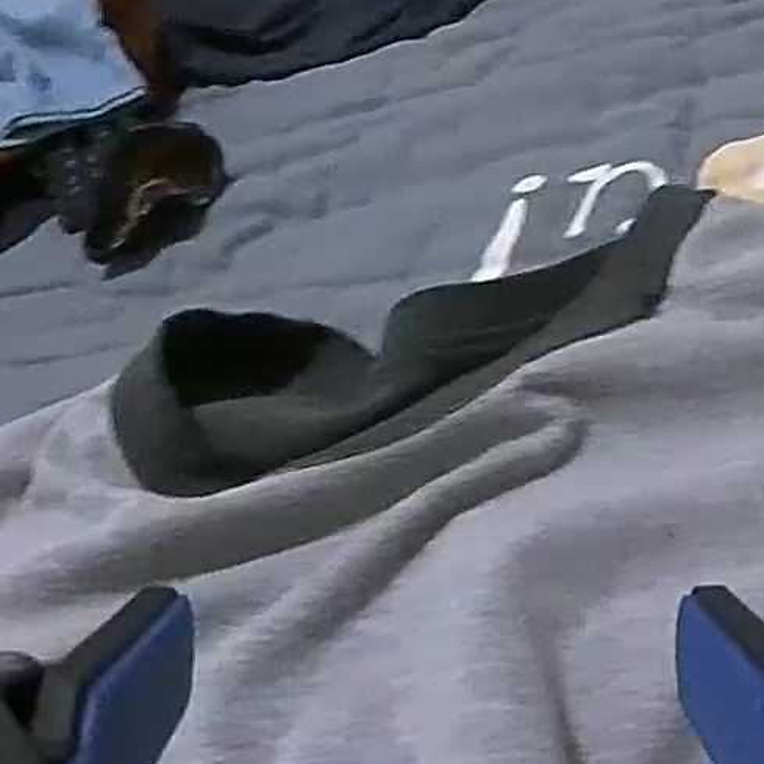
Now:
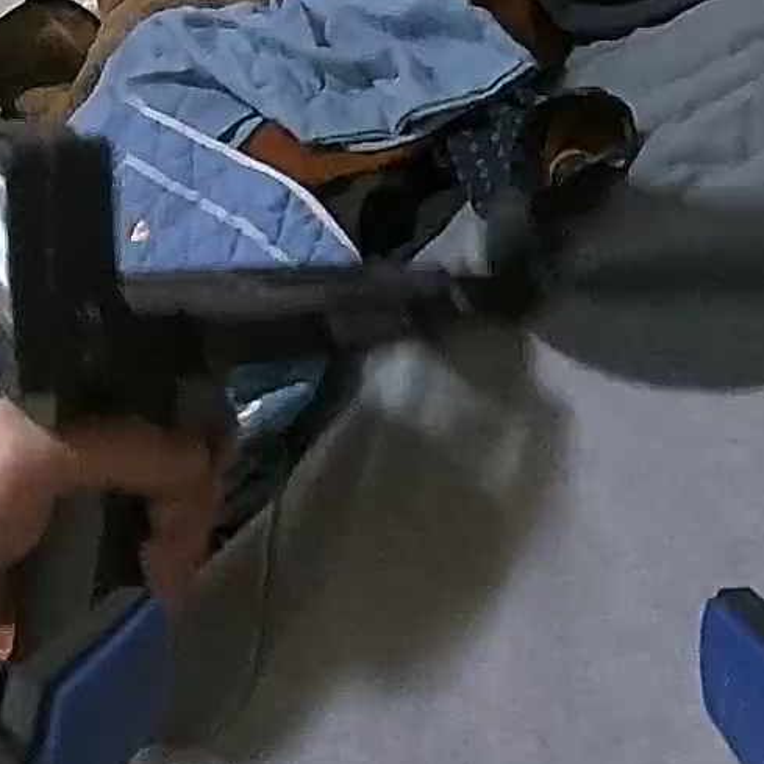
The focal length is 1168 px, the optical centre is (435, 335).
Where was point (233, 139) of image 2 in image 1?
out of view
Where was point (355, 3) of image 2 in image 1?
out of view
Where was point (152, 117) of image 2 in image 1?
out of view
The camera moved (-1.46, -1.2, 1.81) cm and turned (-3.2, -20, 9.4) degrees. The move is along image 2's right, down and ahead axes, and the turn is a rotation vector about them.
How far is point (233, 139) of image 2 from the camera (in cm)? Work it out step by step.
In image 1: out of view, so can't triangulate
Depth by eye ~ 68.6 cm
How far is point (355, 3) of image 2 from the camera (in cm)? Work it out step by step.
In image 1: out of view, so can't triangulate
Depth by eye ~ 67.6 cm
